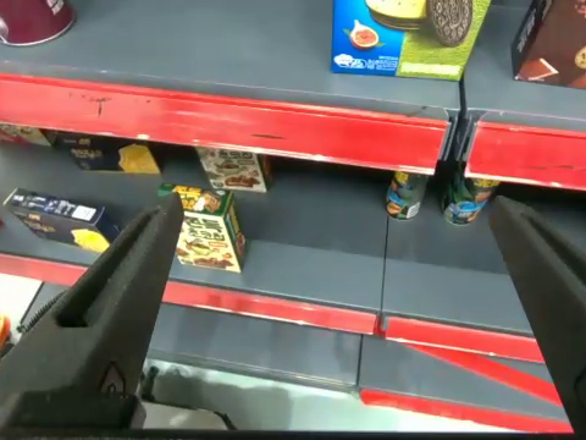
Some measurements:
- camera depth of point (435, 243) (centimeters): 64.2
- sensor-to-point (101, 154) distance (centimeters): 74.5
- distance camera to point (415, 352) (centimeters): 90.0
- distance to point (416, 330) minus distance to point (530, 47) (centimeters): 34.9
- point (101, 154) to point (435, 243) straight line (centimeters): 61.3
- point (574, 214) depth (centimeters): 64.7
